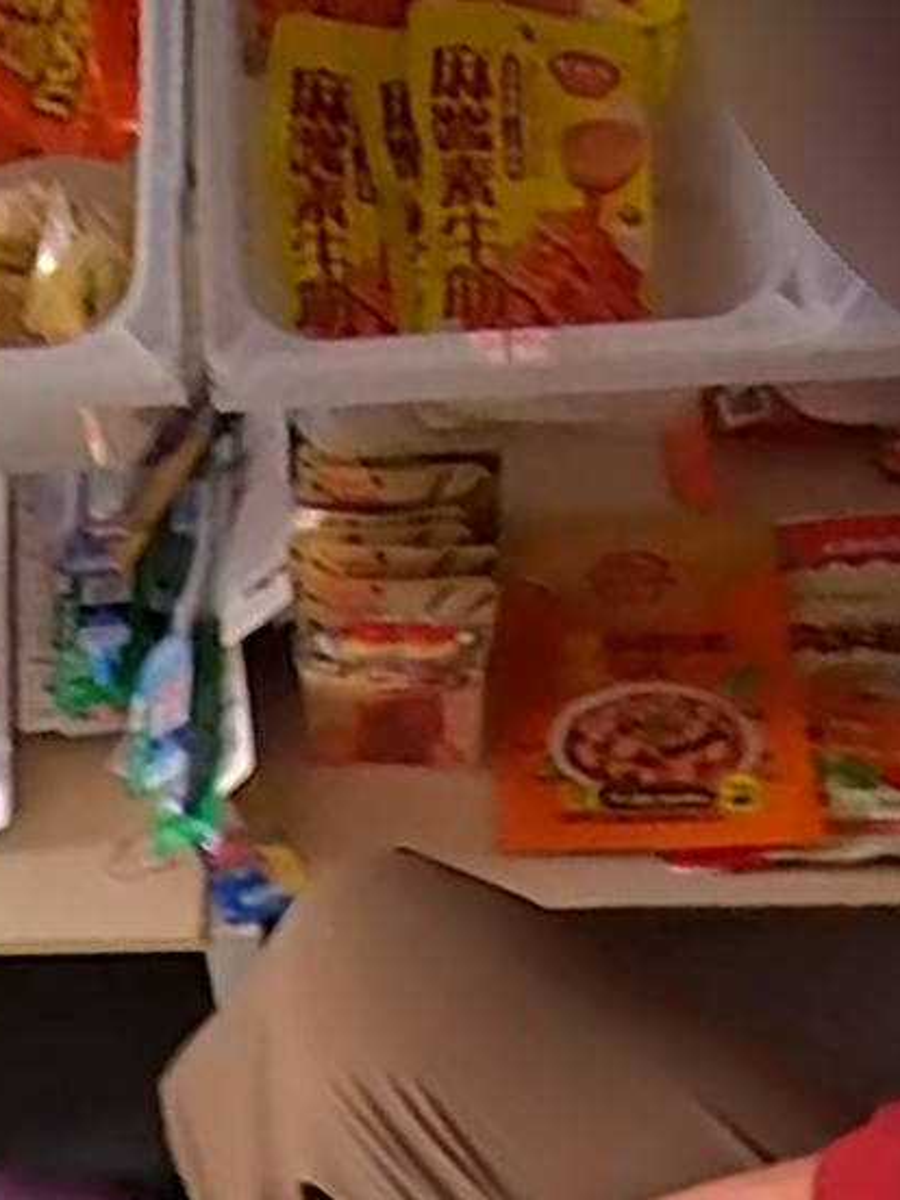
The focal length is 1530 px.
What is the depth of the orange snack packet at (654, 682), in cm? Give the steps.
Edges: (654, 514), (654, 853)
True size ≈ 16.6 cm
Size in the image = 853 − 514 = 339 px
Distance = focal length × true size ÷ size in the image = 1530 × 16.6 ÷ 339 = 74.9 cm
